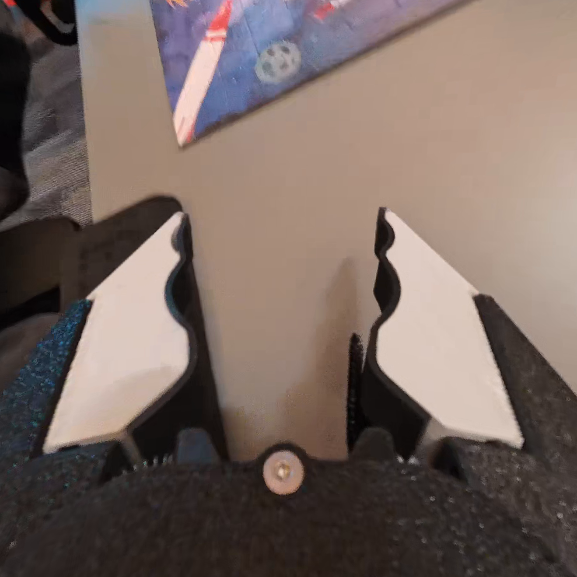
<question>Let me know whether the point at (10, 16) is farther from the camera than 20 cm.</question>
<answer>Yes.</answer>
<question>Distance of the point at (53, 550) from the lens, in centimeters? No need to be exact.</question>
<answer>Around 5 cm.</answer>
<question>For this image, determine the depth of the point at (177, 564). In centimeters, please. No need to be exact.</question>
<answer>Around 5 cm.</answer>
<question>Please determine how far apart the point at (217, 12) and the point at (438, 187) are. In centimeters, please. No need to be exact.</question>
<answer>Around 22 cm.</answer>
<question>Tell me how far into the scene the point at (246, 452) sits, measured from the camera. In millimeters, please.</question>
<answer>Around 199 mm.</answer>
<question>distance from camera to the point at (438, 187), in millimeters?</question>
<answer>Around 182 mm.</answer>
